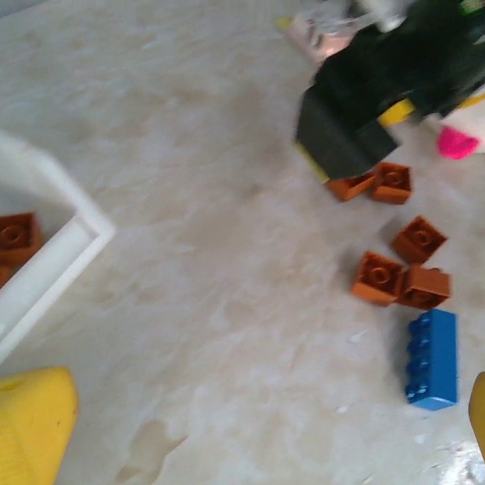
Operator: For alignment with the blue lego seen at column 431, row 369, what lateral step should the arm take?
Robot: Just about 106 mm to the right.
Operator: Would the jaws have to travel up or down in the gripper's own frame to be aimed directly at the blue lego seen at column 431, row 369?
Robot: It's down in the gripper's frame.
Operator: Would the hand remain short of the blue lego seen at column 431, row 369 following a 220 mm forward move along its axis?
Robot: No
